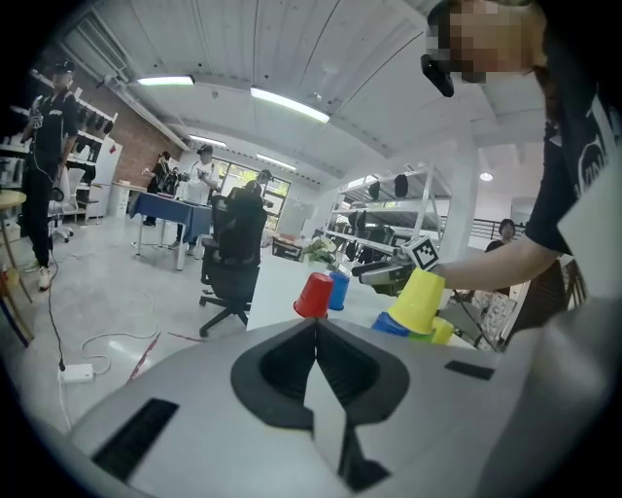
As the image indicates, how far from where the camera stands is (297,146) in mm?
3266

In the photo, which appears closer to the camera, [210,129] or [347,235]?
[347,235]

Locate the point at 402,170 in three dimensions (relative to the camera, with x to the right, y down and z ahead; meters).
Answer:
(2.026, -1.747, 2.801)

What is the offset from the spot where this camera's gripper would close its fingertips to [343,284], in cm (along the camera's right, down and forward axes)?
(6.1, 3.1, 21.7)

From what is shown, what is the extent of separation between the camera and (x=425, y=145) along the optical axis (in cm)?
162.8

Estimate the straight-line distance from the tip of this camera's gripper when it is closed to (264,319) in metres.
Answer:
0.147

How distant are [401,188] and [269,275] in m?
1.598

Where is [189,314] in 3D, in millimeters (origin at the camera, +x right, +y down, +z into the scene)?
(-1007, 543, 922)

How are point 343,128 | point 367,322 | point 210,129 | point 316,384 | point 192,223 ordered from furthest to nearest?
point 210,129
point 343,128
point 192,223
point 367,322
point 316,384

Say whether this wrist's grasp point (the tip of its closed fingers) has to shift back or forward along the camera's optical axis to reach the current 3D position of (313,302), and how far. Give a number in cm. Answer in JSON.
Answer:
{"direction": "forward", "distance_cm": 14.7}

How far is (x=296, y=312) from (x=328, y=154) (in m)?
3.906

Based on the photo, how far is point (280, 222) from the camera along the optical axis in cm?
516.1

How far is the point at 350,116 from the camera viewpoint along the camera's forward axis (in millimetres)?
1865

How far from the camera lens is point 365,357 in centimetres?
6.1

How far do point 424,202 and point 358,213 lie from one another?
95.2 cm

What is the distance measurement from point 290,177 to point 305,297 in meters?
5.379

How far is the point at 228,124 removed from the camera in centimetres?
269.4

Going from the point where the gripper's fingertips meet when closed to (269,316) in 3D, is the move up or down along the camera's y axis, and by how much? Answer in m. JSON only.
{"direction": "down", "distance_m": 0.061}

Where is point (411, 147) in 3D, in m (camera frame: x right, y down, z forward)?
(1.619, -1.657, 1.872)

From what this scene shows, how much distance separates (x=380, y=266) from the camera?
14.02 inches

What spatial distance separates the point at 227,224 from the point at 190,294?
811 mm

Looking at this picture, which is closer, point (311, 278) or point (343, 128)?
point (311, 278)

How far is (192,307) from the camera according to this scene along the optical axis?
1.012 m

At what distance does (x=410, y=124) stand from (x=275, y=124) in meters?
2.577

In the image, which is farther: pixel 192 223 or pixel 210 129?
pixel 210 129

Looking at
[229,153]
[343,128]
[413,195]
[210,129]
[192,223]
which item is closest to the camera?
[192,223]

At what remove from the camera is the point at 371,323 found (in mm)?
311
